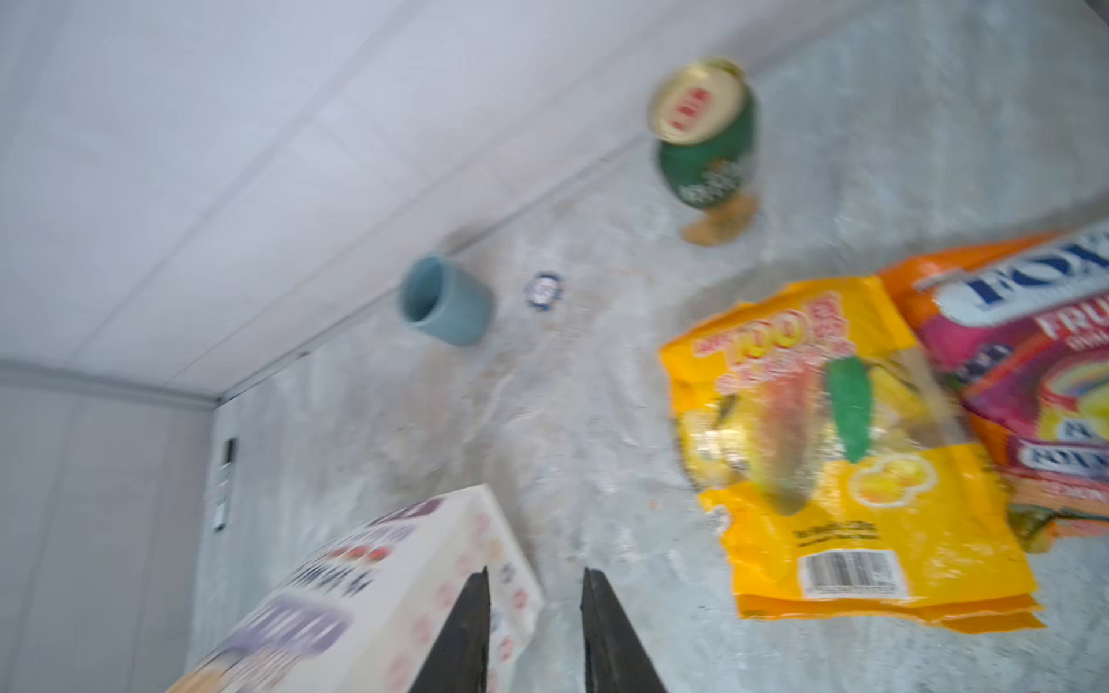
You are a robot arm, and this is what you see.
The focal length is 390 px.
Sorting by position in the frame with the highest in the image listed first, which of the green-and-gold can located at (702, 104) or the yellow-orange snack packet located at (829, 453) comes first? the green-and-gold can
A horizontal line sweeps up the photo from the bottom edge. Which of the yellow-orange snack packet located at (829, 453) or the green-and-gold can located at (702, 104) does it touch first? the yellow-orange snack packet
